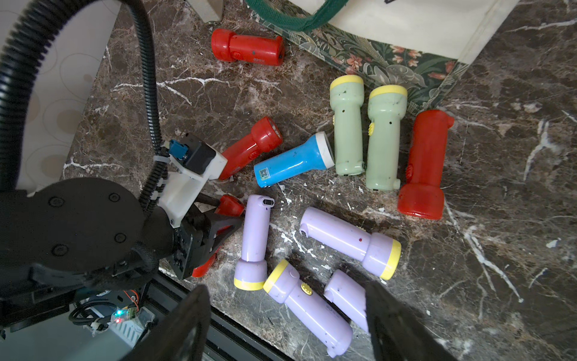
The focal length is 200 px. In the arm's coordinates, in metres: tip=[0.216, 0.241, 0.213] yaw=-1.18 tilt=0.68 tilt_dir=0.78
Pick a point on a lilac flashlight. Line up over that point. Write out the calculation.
Lilac flashlight: pixel (291, 292)
Spot straight below the gripper: (328, 244)
Offset right in the picture ≈ -0.046 m
Offset up in the picture ≈ -0.057 m
Picture right, in the arm's axes = (cos(yaw), sin(yaw)) = (cos(-1.18), sin(-1.18)) = (0.381, -0.925)
Picture up, in the arm's axes = (-sin(yaw), cos(yaw)) = (0.925, 0.381)
Move = offset right × picture right + offset up × picture up = -0.046 × (0.381, -0.925) + (-0.057) × (0.925, 0.381) = (-0.070, 0.021) m
New position = tip + move = (0.216, 0.241) + (-0.070, 0.021) = (0.146, 0.262) m
Distance to move = √((-0.070)² + 0.021²) = 0.073 m
Lined up before moving (within 0.02 m)? 0.073 ≥ 0.02, so no
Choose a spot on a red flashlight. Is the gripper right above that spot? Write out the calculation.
Red flashlight: pixel (421, 197)
Spot straight below the gripper: (328, 244)
Offset right in the picture ≈ 0.106 m
Offset up in the picture ≈ 0.054 m
Picture right, in the arm's axes = (cos(yaw), sin(yaw)) = (cos(-1.18), sin(-1.18)) = (0.381, -0.925)
Picture up, in the arm's axes = (-sin(yaw), cos(yaw)) = (0.925, 0.381)
Move = offset right × picture right + offset up × picture up = 0.106 × (0.381, -0.925) + 0.054 × (0.925, 0.381) = (0.090, -0.077) m
New position = tip + move = (0.216, 0.241) + (0.090, -0.077) = (0.306, 0.164) m
Distance to move = √(0.090² + (-0.077)²) = 0.118 m
Lined up (within 0.02 m)? 0.118 ≥ 0.02, so no
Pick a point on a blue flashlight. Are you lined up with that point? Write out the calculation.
Blue flashlight: pixel (311, 155)
Spot straight below the gripper: (328, 244)
Offset right in the picture ≈ -0.017 m
Offset up in the picture ≈ 0.106 m
Picture right, in the arm's axes = (cos(yaw), sin(yaw)) = (cos(-1.18), sin(-1.18)) = (0.381, -0.925)
Picture up, in the arm's axes = (-sin(yaw), cos(yaw)) = (0.925, 0.381)
Move = offset right × picture right + offset up × picture up = -0.017 × (0.381, -0.925) + 0.106 × (0.925, 0.381) = (0.092, 0.056) m
New position = tip + move = (0.216, 0.241) + (0.092, 0.056) = (0.308, 0.297) m
Distance to move = √(0.092² + 0.056²) = 0.108 m
Lined up (within 0.02 m)? 0.108 ≥ 0.02, so no
